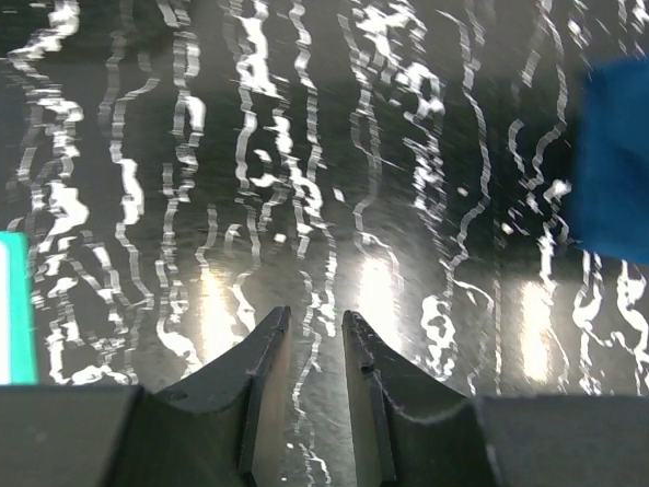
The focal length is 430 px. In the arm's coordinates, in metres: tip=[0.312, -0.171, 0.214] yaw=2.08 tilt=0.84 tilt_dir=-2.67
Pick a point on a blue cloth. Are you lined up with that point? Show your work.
Blue cloth: pixel (621, 192)
Going straight down, the gripper lands at: (308, 282)
Gap right in the picture ~ 0.263 m
Gap up in the picture ~ 0.079 m
Picture right, in the arm's axes = (cos(yaw), sin(yaw)) = (cos(2.08), sin(2.08)) = (-0.487, 0.873)
Picture up, in the arm's axes = (-sin(yaw), cos(yaw)) = (-0.873, -0.487)
Move = gap right * picture right + gap up * picture up = 0.263 * (-0.487, 0.873) + 0.079 * (-0.873, -0.487) = (-0.197, 0.191) m
New position = tip + move = (0.312, -0.171) + (-0.197, 0.191) = (0.115, 0.020) m
Distance to move = sqrt((-0.197)**2 + 0.191**2) = 0.274 m
Lined up (within 0.02 m)? 0.274 >= 0.02, so no
